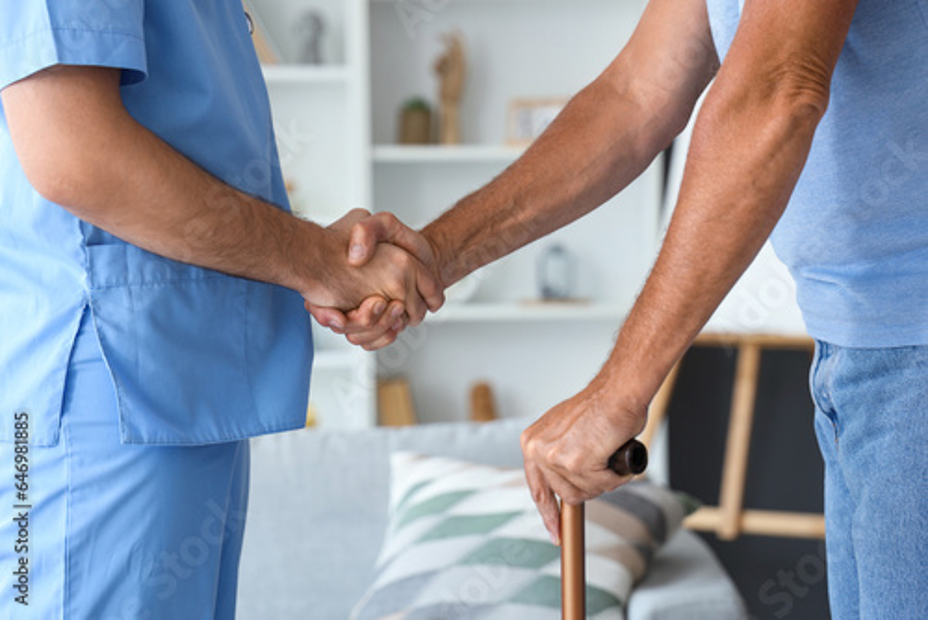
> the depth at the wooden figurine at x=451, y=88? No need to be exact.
395cm
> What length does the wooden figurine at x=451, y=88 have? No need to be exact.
27cm
